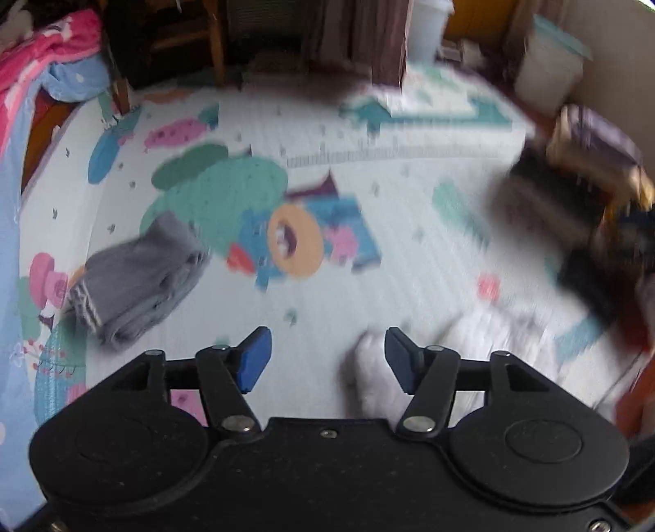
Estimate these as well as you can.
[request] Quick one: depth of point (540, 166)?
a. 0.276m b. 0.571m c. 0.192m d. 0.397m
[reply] b
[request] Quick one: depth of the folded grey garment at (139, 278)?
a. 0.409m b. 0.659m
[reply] a
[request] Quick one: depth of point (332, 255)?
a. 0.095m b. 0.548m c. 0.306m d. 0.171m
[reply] b
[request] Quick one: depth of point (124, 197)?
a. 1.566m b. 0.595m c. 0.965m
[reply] b
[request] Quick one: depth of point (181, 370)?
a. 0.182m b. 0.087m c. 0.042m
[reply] b
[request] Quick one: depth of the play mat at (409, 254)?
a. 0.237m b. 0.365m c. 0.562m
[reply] c
